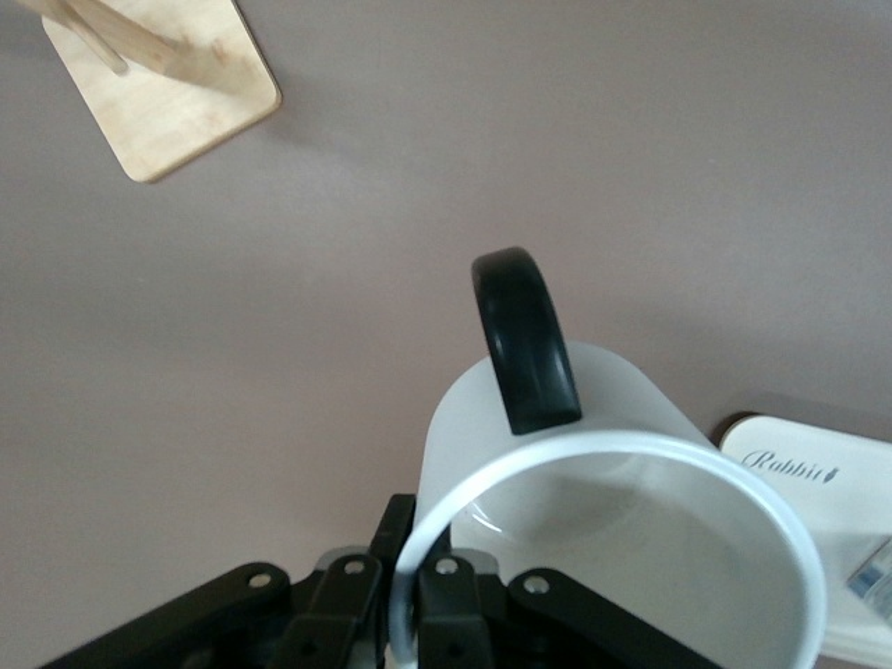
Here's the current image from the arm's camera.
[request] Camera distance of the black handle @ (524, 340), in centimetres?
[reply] Depth: 11.4cm.
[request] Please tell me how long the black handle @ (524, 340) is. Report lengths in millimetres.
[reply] Looks like 42mm.
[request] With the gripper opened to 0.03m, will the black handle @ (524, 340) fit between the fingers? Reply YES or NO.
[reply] YES
